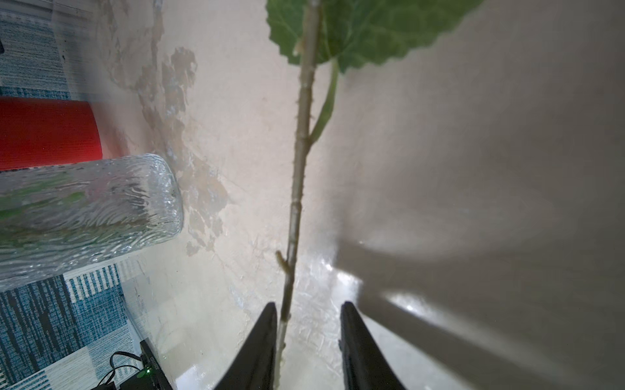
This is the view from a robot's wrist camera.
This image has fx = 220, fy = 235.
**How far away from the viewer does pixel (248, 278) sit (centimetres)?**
Looks like 15.8 cm.

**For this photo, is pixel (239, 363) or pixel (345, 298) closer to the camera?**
Should be pixel (239, 363).

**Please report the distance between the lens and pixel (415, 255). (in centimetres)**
About 7.8 cm from the camera.

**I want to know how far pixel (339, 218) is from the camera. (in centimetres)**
9.5 cm, roughly.

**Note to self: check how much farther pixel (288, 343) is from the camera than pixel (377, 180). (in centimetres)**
Pixel (288, 343) is 6.1 cm farther back.

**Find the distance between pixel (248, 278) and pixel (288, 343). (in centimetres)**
4.8 cm or so.

